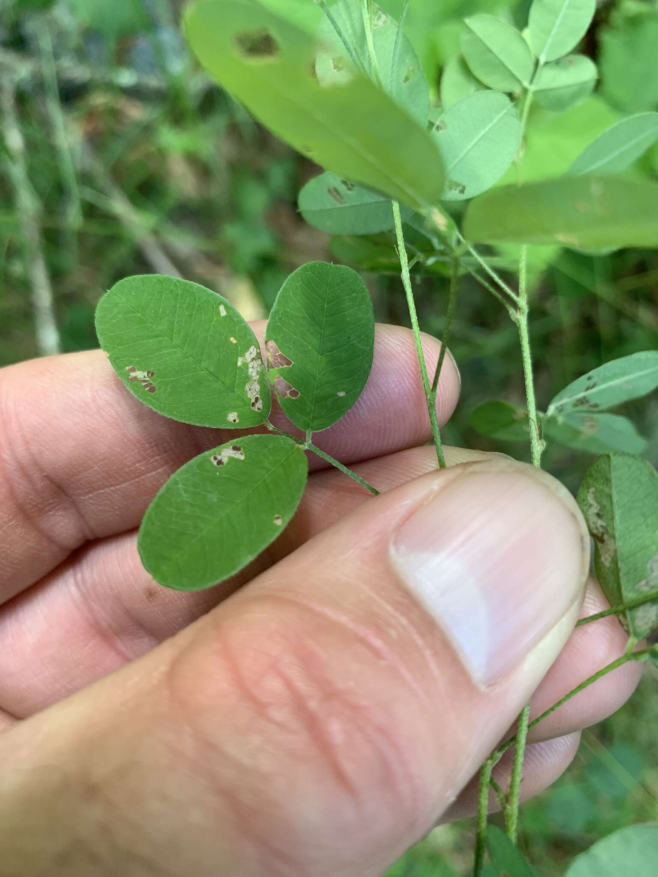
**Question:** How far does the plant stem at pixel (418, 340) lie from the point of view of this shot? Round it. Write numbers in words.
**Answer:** seven centimetres

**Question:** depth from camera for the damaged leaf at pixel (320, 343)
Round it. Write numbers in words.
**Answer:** seven centimetres

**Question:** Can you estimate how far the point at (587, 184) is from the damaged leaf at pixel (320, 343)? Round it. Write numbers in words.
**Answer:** three centimetres

